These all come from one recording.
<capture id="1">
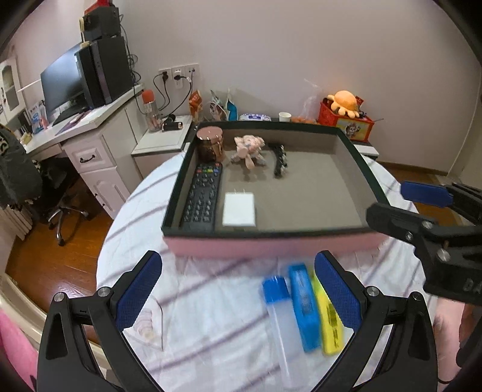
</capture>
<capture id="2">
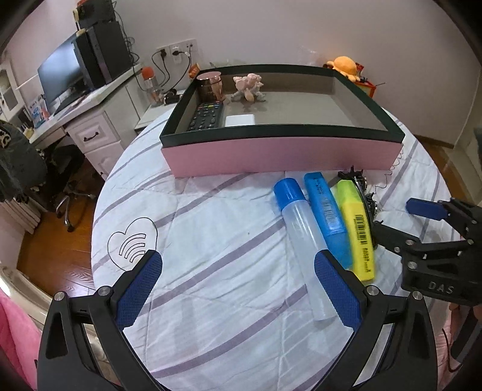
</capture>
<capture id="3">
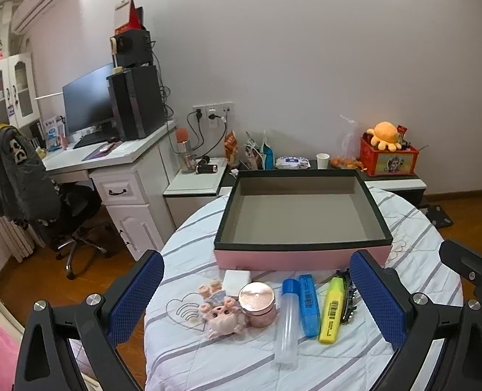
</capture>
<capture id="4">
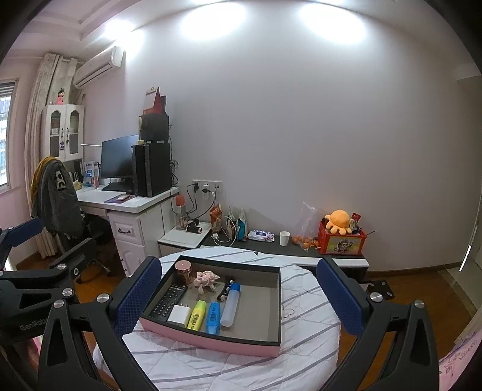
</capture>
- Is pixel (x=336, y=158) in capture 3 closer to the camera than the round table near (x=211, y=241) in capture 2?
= No
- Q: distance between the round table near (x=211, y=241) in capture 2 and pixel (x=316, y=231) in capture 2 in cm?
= 8.9
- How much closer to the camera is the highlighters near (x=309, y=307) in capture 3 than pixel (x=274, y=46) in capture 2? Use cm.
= 54.6
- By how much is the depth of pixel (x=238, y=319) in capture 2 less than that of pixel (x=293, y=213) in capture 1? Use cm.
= 13.1
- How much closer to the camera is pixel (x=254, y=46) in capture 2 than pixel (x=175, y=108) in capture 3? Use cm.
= 45.9
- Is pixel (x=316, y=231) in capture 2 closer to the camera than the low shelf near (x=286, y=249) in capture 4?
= Yes
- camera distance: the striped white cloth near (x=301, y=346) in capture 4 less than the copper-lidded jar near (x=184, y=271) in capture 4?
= Yes
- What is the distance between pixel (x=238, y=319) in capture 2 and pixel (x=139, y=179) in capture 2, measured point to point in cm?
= 19.3
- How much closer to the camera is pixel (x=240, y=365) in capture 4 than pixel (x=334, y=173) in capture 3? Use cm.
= 24.1
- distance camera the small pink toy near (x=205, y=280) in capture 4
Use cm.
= 40.8
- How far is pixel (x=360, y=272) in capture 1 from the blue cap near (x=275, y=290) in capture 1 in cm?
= 11.8
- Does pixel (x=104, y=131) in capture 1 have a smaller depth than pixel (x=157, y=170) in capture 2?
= No
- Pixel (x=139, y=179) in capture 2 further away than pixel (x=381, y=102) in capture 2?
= No
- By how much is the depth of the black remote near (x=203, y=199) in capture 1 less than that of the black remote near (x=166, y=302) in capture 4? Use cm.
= 11.5
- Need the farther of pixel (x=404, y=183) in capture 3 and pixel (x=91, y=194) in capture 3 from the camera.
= pixel (x=91, y=194) in capture 3
